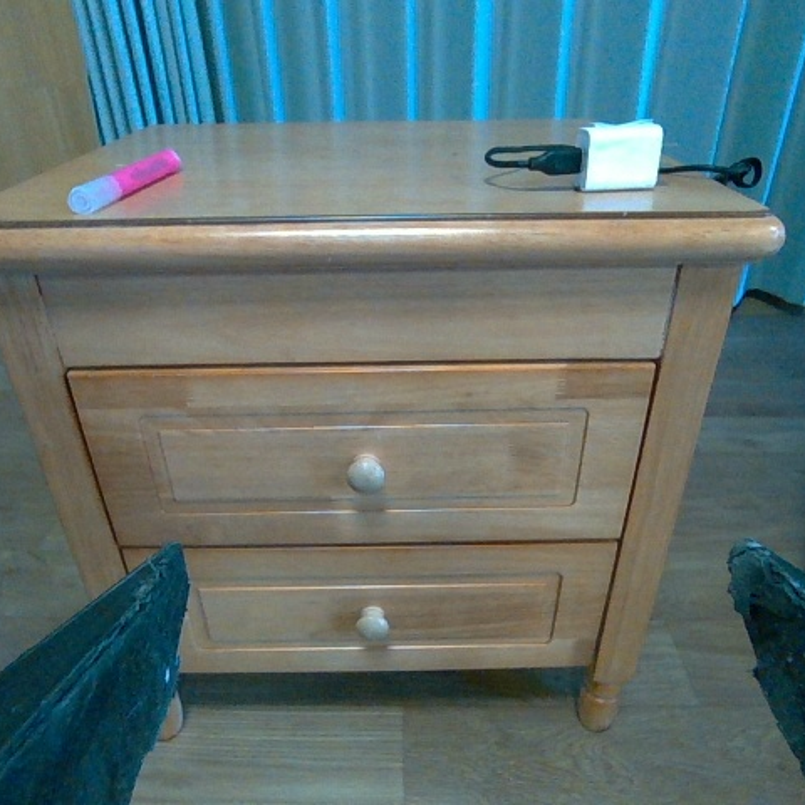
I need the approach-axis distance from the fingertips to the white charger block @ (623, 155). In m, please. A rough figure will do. 0.35 m.
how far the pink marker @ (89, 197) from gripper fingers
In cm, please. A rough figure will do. 36 cm.
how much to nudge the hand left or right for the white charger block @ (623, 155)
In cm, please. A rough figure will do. Right by 13 cm.
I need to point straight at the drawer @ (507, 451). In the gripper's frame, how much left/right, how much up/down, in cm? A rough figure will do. Right by 7 cm, down by 18 cm.
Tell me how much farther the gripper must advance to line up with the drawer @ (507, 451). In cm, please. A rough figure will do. 30 cm.
